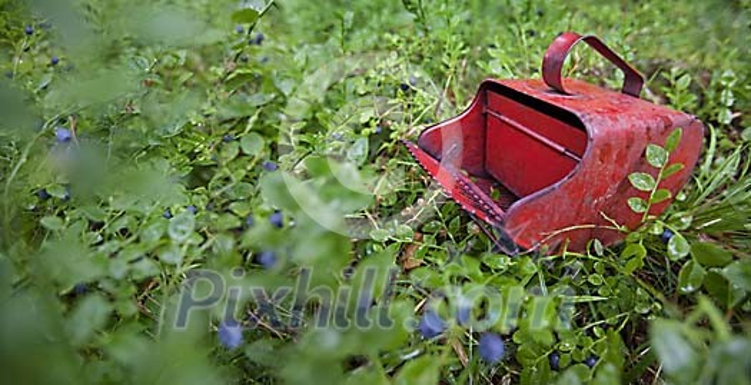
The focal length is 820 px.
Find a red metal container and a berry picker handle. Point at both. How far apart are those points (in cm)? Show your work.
Red metal container: pixel (557, 155), depth ~ 63.5 cm
Berry picker handle: pixel (595, 43), depth ~ 64.4 cm
Gap in the image plane ~ 9.4 cm
Depth gap = 64.4 - 63.5 = 0.9 cm
Distance = sqrt(gap in the image plane**2 + depth gap**2) = sqrt(9.4**2 + 0.9**2) = 9.4 cm
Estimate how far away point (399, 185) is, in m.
0.681
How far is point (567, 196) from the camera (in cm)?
56.4
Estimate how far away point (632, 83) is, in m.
0.670
